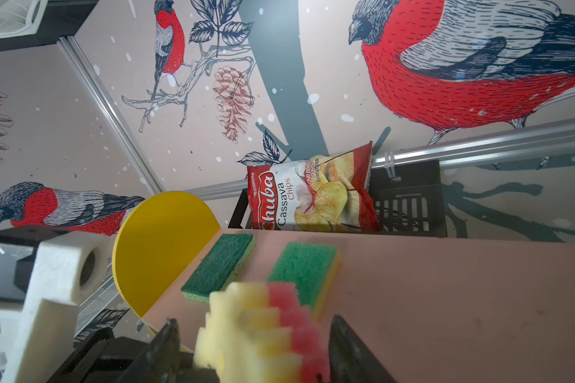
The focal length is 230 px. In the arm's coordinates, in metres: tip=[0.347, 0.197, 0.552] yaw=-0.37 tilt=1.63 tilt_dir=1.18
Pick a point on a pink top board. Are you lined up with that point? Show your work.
Pink top board: at (469, 314)
Going straight down, the gripper lands: below the picture
Offset right in the picture ≈ 0.138 m
Offset up in the picture ≈ 0.068 m
Picture right, in the arm's axes = (cos(yaw), sin(yaw)) = (cos(-0.37), sin(-0.37)) = (0.932, -0.362)
Picture up, in the arm's axes = (-sin(yaw), cos(yaw)) = (0.362, 0.932)
Move = offset right × picture right + offset up × picture up = 0.138 × (0.932, -0.362) + 0.068 × (0.362, 0.932) = (0.153, 0.013) m
Target = tip + move = (0.347, 0.197) + (0.153, 0.013) = (0.500, 0.210) m
Length of the move = √(0.153² + 0.013²) = 0.154 m
Lined up (within 0.02 m)? 0.154 ≥ 0.02, so no
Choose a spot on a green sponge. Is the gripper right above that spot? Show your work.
Green sponge: at (217, 270)
Going straight down, the gripper lands: below the picture
Offset right in the picture ≈ -0.099 m
Offset up in the picture ≈ 0.205 m
Picture right, in the arm's axes = (cos(yaw), sin(yaw)) = (cos(-0.37), sin(-0.37)) = (0.932, -0.362)
Picture up, in the arm's axes = (-sin(yaw), cos(yaw)) = (0.362, 0.932)
Move = offset right × picture right + offset up × picture up = -0.099 × (0.932, -0.362) + 0.205 × (0.362, 0.932) = (-0.018, 0.227) m
Target = tip + move = (0.347, 0.197) + (-0.018, 0.227) = (0.329, 0.424) m
Length of the move = √((-0.018)² + 0.227²) = 0.228 m
Lined up (within 0.02 m)? 0.228 ≥ 0.02, so no
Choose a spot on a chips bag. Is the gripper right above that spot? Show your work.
Chips bag: at (308, 195)
Going straight down, the gripper lands: below the picture
Offset right in the picture ≈ 0.066 m
Offset up in the picture ≈ 0.342 m
Picture right, in the arm's axes = (cos(yaw), sin(yaw)) = (cos(-0.37), sin(-0.37)) = (0.932, -0.362)
Picture up, in the arm's axes = (-sin(yaw), cos(yaw)) = (0.362, 0.932)
Move = offset right × picture right + offset up × picture up = 0.066 × (0.932, -0.362) + 0.342 × (0.362, 0.932) = (0.185, 0.295) m
Target = tip + move = (0.347, 0.197) + (0.185, 0.295) = (0.532, 0.492) m
Length of the move = √(0.185² + 0.295²) = 0.348 m
Lined up (within 0.02 m)? 0.348 ≥ 0.02, so no
